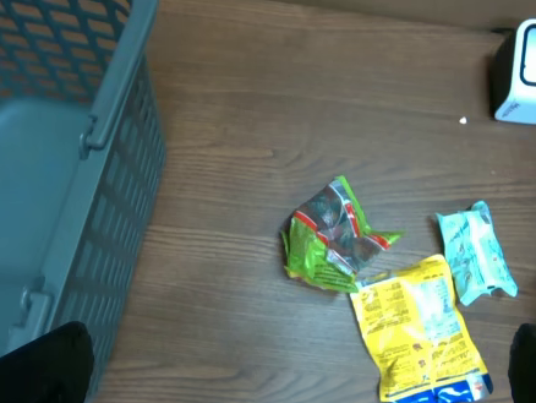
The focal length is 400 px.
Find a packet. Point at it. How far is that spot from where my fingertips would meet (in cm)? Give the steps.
Where the fingertips would meet: at (291, 345), depth ≈ 9.5 cm
Packet: at (422, 350), depth ≈ 47.7 cm
Forward = object depth - fingertip depth = 47.7 - 9.5 = 38.2 cm
Right of the fingertips ≈ 15.4 cm
Down from the fingertips ≈ 14.3 cm
Total distance = √(forward² + right² + down²) = √(38.2² + 15.4² + 14.3²) = 43.6 cm
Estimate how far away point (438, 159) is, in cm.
57.2
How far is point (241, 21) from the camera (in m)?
0.61
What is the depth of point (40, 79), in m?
0.47
